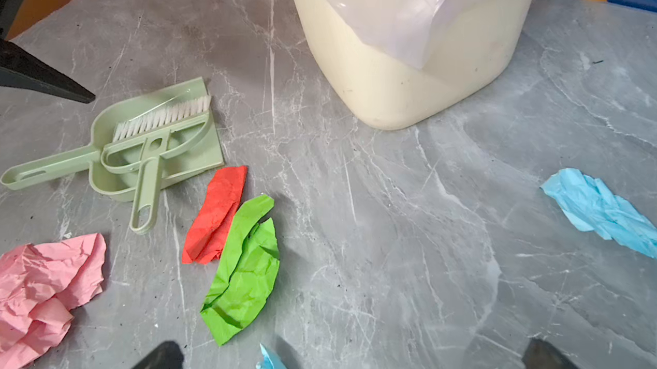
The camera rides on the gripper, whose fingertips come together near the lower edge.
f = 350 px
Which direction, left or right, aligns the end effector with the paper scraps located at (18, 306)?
Left.
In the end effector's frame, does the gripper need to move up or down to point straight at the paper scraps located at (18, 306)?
Down.
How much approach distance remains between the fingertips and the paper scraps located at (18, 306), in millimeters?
125 millimeters.
